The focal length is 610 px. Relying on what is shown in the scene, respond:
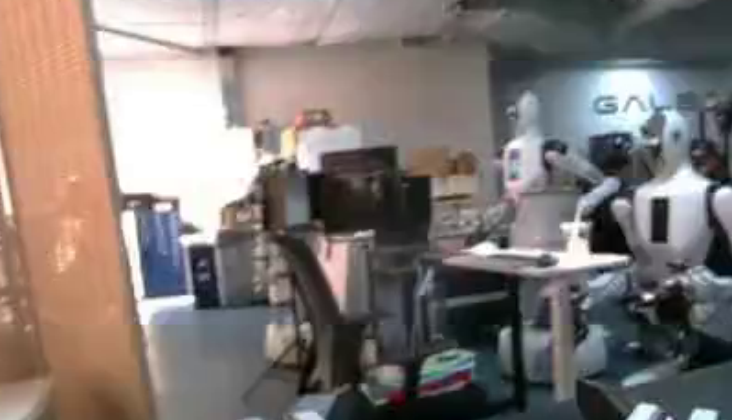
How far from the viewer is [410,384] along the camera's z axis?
167.8 centimetres

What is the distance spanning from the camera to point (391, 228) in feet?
8.468

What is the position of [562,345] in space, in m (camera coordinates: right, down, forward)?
(0.665, 0.459, 1.961)

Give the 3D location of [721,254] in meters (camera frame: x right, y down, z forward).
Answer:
(1.217, 0.147, 1.931)

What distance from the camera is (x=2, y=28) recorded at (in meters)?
1.190

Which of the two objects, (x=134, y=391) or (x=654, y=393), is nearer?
(x=654, y=393)

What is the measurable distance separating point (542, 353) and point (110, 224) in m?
2.479

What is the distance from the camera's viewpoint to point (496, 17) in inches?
250.64

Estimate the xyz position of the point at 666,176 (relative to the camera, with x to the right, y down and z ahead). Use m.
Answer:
(1.085, -0.122, 2.079)

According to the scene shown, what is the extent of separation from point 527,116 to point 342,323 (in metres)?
1.968

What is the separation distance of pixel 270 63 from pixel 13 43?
5.423 m

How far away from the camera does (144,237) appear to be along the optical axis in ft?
20.516

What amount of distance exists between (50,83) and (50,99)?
0.030m

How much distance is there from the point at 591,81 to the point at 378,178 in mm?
4473

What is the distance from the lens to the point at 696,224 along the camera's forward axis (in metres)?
1.964

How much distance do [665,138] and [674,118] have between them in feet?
0.250

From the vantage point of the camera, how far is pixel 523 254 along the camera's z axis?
2138 millimetres

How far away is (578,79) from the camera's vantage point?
6240 mm

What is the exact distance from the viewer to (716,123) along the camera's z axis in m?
2.640

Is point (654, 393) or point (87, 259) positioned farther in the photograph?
point (87, 259)
